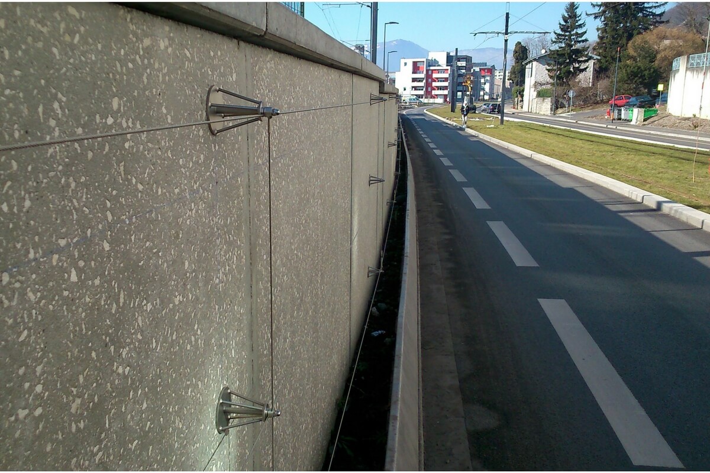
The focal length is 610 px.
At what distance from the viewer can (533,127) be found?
45219 mm

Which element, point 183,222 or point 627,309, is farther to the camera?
point 627,309

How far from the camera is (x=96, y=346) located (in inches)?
52.5

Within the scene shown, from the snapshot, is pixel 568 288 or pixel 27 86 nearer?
pixel 27 86

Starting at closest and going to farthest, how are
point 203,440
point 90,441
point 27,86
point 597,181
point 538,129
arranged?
1. point 27,86
2. point 90,441
3. point 203,440
4. point 597,181
5. point 538,129

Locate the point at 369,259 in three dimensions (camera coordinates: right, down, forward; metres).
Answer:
(0.19, 0.30, 8.07)

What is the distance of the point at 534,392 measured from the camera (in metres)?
6.06

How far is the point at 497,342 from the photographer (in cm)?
727

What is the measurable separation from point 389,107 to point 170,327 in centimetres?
1244

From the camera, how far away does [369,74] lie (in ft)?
23.7

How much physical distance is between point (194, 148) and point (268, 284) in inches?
40.5

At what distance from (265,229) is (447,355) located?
4759 millimetres

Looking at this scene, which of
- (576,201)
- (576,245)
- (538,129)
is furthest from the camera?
(538,129)

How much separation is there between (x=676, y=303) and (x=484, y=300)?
2.59 meters

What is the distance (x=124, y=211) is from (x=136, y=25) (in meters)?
0.46

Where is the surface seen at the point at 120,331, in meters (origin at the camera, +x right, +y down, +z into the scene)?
(-0.56, 0.23, 1.44)

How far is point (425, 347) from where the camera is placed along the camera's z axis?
23.8ft

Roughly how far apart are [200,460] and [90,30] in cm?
134

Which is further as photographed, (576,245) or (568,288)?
(576,245)

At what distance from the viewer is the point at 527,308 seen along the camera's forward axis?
27.1 feet

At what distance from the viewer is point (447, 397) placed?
6.06 m

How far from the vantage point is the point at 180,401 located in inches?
70.6

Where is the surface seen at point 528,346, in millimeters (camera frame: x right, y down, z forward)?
(2030, 1287, 7113)
